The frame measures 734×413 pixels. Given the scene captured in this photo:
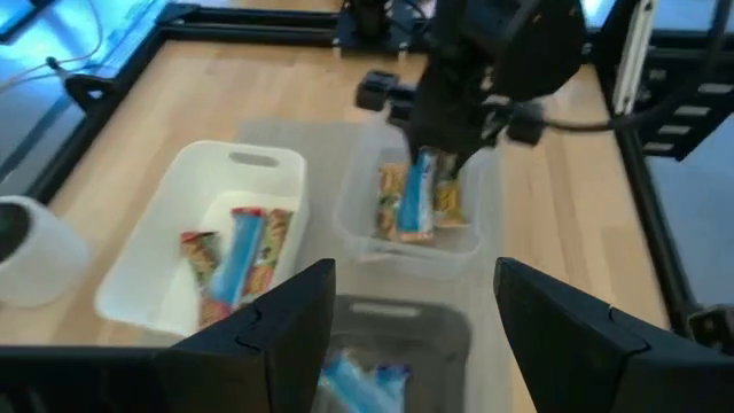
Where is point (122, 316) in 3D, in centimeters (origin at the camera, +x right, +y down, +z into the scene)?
(-20.9, 8.9, 31.0)

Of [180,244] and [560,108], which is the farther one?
[560,108]

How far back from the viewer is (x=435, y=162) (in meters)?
0.45

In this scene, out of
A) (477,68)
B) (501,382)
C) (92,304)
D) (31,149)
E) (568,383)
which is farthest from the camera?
(31,149)

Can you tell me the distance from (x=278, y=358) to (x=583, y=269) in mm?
419

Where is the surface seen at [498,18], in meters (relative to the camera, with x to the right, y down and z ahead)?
(0.084, -0.126, 0.243)

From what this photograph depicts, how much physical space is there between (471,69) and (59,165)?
1.694ft

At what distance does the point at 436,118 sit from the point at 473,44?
0.06 meters

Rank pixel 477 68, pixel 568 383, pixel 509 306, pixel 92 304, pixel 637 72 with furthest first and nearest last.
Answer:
pixel 637 72
pixel 92 304
pixel 477 68
pixel 509 306
pixel 568 383

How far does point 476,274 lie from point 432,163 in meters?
0.14

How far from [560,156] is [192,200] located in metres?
0.46

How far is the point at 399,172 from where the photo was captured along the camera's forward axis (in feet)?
1.50

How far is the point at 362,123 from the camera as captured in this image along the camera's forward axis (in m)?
0.53

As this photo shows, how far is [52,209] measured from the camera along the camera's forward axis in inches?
17.90

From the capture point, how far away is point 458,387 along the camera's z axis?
33.9cm

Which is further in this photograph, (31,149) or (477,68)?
(31,149)

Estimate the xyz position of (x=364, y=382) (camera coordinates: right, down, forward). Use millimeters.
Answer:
(-5, 145, 311)

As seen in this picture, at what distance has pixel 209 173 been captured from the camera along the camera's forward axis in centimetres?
43.2

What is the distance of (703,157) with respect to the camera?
1.46 m

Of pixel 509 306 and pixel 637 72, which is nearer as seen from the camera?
pixel 509 306

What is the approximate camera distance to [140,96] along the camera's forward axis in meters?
0.57

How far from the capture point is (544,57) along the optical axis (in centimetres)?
24.9

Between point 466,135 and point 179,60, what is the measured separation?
537 mm
